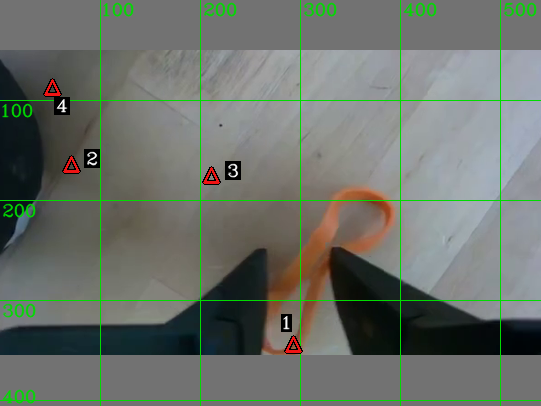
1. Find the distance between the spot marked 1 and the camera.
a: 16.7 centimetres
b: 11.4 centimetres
b
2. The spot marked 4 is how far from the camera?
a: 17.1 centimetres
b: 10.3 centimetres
b
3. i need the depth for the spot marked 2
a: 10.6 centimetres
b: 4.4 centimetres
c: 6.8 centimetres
a
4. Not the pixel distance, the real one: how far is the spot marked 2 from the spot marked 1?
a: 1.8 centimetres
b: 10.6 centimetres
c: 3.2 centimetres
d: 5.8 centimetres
b
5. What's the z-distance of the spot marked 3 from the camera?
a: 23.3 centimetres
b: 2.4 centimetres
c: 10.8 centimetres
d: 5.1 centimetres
c
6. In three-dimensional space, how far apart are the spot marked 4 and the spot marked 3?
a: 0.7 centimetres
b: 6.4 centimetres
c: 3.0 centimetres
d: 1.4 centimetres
b
